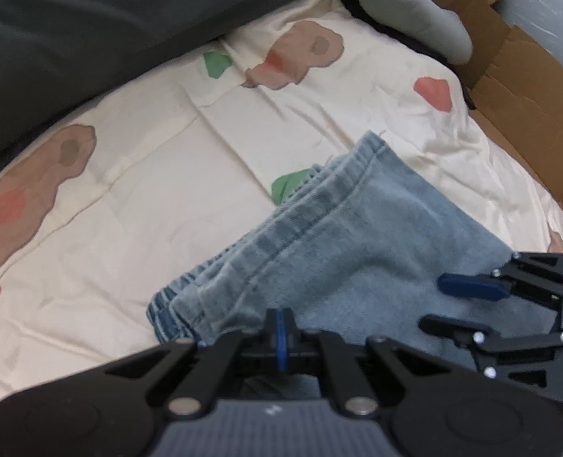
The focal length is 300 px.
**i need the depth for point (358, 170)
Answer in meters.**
The depth is 0.194 m.

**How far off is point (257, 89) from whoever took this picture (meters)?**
Close to 0.281 m.

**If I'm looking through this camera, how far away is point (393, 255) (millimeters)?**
I'd estimate 188 mm.

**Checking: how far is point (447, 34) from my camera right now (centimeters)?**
Roughly 32.5 cm.

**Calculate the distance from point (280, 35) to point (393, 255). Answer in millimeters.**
Looks like 284 mm.

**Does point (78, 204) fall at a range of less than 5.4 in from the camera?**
no

